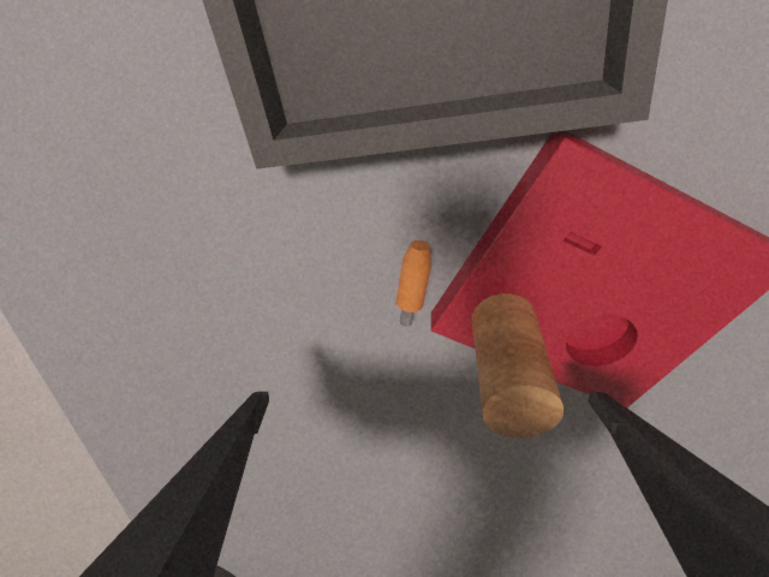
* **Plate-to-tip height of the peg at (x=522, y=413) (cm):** 4.6 centimetres
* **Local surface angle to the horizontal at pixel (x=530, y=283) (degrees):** 0 deg
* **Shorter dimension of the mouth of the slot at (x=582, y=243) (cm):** 0.4 centimetres
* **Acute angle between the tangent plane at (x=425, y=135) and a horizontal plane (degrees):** 0 deg
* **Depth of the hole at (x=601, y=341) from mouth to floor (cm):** 1.0 centimetres
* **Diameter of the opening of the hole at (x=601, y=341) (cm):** 2.7 centimetres
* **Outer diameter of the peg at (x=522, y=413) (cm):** 2.5 centimetres
